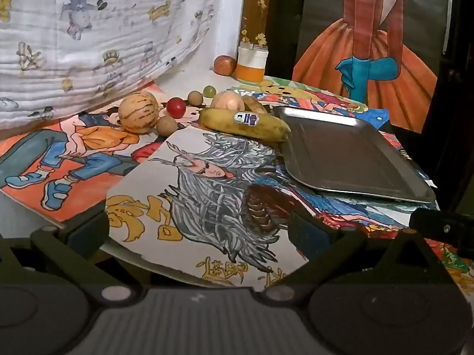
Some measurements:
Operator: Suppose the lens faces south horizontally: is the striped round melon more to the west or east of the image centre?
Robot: East
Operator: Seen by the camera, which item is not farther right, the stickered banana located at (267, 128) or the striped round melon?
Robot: The striped round melon
